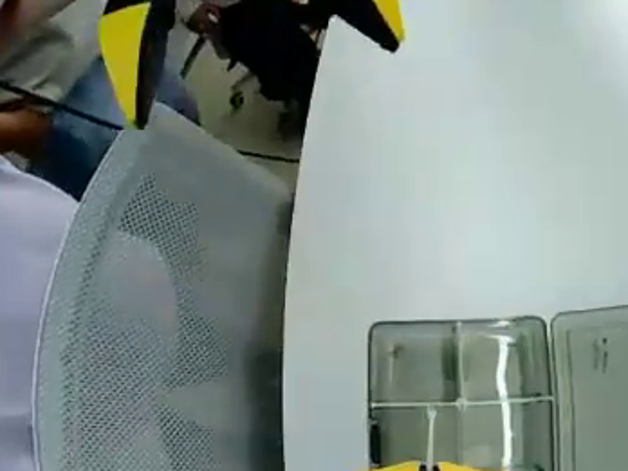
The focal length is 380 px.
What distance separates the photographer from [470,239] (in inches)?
11.22

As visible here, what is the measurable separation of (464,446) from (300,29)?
1.18 meters

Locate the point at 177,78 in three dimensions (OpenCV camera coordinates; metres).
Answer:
(-0.332, -0.365, 0.794)

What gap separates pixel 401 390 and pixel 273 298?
0.469ft

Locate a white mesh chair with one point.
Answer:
[134,397]

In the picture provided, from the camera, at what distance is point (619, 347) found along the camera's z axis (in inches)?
6.83

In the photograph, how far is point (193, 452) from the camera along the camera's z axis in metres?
0.25

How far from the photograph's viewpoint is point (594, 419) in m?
0.16

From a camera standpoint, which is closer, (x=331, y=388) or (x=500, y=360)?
(x=500, y=360)

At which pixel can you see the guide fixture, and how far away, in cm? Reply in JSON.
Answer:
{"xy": [462, 397], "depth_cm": 23.1}

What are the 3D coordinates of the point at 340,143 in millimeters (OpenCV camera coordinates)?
(23, -90, 365)

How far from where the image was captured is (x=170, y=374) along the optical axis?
0.26 meters

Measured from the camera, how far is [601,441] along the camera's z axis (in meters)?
0.15

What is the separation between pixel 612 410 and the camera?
6.29 inches

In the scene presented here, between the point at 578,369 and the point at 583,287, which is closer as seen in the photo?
the point at 578,369

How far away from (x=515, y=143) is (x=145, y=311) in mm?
342

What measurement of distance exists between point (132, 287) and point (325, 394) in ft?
0.55

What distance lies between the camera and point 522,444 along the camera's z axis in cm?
18.2

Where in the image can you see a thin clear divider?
[428,437]

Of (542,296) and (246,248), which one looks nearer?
(542,296)
